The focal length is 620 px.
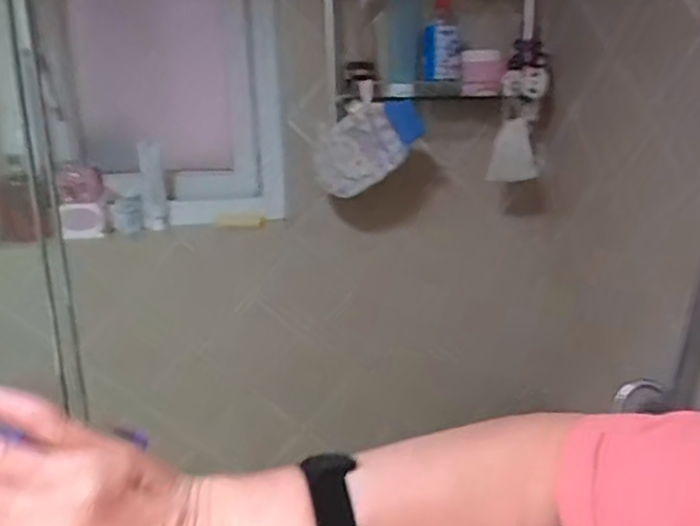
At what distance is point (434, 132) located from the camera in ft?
3.88

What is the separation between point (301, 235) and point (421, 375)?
478 mm

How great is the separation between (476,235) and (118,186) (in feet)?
2.41

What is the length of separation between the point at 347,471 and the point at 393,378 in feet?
3.76

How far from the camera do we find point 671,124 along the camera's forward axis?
40.03 inches

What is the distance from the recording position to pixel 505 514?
1.061 feet

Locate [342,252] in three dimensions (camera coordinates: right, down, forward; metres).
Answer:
(-0.015, -0.022, 1.296)

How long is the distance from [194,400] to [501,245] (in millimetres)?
738

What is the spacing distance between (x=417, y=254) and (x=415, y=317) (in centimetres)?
17.3

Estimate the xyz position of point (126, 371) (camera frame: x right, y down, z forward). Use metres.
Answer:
(-0.461, 0.224, 1.297)

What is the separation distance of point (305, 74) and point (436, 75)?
0.28 meters

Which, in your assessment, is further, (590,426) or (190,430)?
(190,430)

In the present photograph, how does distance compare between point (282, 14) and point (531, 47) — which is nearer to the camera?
point (531, 47)

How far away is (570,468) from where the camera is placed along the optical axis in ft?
1.07

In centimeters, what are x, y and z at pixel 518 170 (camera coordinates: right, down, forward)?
(32.0, -17.6, 117.4)

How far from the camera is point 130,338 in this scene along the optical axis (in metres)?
1.29

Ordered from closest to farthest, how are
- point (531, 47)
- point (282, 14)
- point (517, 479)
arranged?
point (517, 479), point (531, 47), point (282, 14)

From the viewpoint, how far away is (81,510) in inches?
10.72

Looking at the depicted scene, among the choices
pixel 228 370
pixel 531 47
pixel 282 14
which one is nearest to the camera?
pixel 531 47

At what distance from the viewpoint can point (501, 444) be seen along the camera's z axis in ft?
1.15

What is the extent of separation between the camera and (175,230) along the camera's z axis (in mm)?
1268

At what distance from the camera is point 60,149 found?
1.29 m

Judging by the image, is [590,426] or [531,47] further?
[531,47]
